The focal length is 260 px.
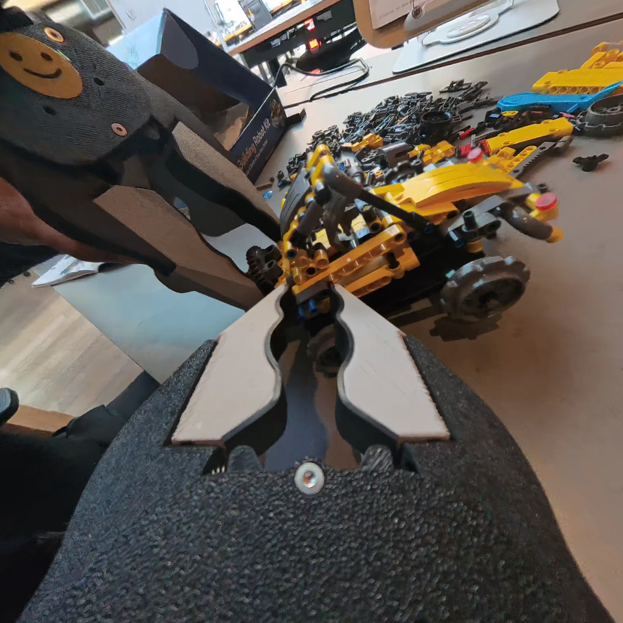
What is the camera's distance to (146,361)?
25.2 cm

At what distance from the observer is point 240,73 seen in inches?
15.37

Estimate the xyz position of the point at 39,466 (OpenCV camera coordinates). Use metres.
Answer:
(-0.220, 0.125, 0.211)

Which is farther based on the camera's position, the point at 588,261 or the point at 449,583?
the point at 588,261

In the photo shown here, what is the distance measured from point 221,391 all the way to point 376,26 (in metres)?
0.531

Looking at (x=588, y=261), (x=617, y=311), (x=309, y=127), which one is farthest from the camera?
(x=309, y=127)

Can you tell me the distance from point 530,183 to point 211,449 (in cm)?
27.0

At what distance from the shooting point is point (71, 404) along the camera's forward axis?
1.366 metres

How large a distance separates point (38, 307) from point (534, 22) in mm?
3461

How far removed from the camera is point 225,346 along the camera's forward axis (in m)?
0.091

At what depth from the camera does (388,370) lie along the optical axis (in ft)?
0.269

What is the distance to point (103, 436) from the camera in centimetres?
30.3

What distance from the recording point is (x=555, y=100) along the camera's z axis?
0.781 ft

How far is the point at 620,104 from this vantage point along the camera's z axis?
0.203 metres

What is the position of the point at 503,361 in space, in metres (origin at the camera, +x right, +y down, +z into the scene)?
(0.103, 0.027, 0.140)

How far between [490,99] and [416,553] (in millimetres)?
412

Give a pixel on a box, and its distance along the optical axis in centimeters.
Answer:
(215, 101), 44.0 centimeters

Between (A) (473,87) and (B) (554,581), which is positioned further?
(A) (473,87)
